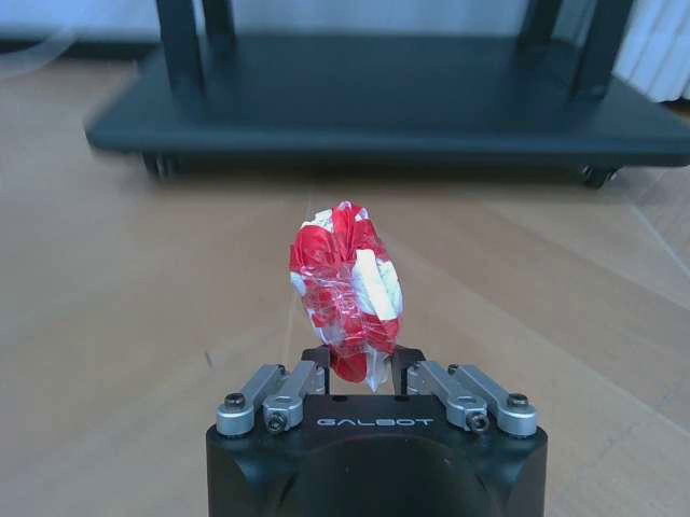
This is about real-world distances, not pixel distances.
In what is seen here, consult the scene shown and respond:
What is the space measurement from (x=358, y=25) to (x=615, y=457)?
0.769 metres

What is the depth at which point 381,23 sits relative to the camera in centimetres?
77.2

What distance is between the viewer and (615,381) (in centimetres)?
33.6

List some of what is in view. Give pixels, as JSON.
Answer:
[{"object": "crumpled red-and-white wrapper", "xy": [345, 282]}]

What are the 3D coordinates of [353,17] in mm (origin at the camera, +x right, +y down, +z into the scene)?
(24, -452, 769)

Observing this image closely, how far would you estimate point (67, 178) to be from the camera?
0.543 meters

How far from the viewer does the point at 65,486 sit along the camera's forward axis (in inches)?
10.79

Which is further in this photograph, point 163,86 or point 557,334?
point 163,86

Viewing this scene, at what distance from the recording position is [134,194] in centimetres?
51.7

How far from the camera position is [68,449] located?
29.1 cm

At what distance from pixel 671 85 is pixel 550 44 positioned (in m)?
0.201

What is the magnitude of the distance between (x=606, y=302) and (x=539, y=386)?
0.132m

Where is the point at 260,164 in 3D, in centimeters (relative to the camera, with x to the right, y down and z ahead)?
(-10.8, -13.4, 57.1)

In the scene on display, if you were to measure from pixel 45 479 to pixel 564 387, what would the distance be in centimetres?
37.8

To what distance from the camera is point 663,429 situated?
1.011ft

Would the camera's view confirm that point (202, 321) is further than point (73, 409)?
Yes

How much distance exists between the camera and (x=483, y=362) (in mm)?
347
